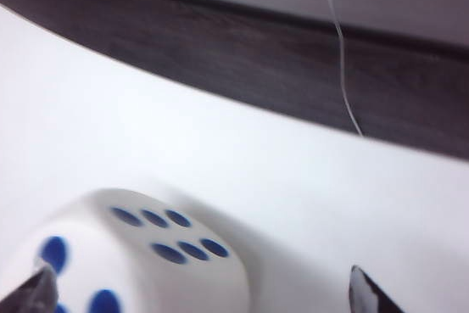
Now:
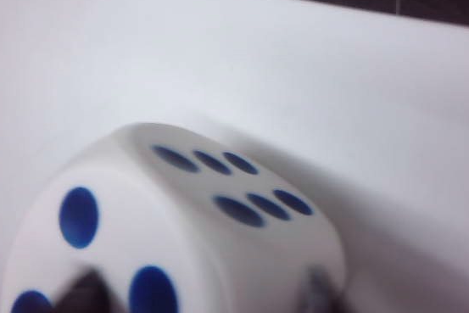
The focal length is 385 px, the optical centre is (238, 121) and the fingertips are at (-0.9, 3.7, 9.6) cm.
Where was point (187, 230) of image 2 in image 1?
[130, 266]
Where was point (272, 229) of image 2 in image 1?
[193, 266]
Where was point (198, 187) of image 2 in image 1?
[140, 237]
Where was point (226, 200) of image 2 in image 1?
[160, 246]
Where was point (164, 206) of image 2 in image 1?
[114, 250]
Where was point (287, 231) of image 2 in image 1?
[205, 267]
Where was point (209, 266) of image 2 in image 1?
[145, 290]
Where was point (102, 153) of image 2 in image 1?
[72, 213]
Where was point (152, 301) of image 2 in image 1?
[103, 311]
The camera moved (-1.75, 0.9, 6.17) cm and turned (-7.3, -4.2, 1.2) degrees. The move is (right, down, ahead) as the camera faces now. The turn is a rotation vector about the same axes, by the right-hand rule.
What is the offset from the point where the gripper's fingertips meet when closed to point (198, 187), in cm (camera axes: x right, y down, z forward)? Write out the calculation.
Match in image 1: (140, 237)
Lens distortion: small
Corrected for the turn = (140, 237) rotated by (7.3, 4.2, -1.2) degrees = (174, 185)
Shift in x = 174 - 198 = -24 px
Pixels from centre = 174 - 238 = -64 px
Depth = (focal length × move right - pixels from centre × move ahead) / shift = (385 × (-1.75) - (-64) × 6.17) / (-24) = (-673.75 - (-394.88)) / (-24) = -278.87 / (-24) = 11.6 cm
Right of the camera = (x - centre x) × depth / focal length = (198 - 238) × 11.6 / 385 = -1.2 cm
Down from the camera = (y - centre y) × depth / focal length = (187 - 121) × 11.6 / 385 = 2.0 cm
From the fingertips = (right, down, depth) - fingertips = (-1.2, 2.0, 11.6) - (-0.9, 3.7, 9.6) = (-0.3, -1.7, 2.0) cm
Between the fingers? no
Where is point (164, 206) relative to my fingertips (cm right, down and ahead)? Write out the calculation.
Match in image 1: (114, 250)
Lens distortion: small, but there's too little parallax to triangulate reliably
Estimated depth ≈ 9.1 cm
Right of the camera = (x - centre x) × depth / focal length = (164 - 238) × 9.1 / 385 = -1.7 cm
Down from the camera = (y - centre y) × depth / focal length = (206 - 121) × 9.1 / 385 = 2.0 cm
From the fingertips = (right, down, depth) - fingertips = (-1.7, 2.0, 9.1) - (-0.9, 3.7, 9.6) = (-0.8, -1.7, -0.5) cm
Between the fingers? maybe
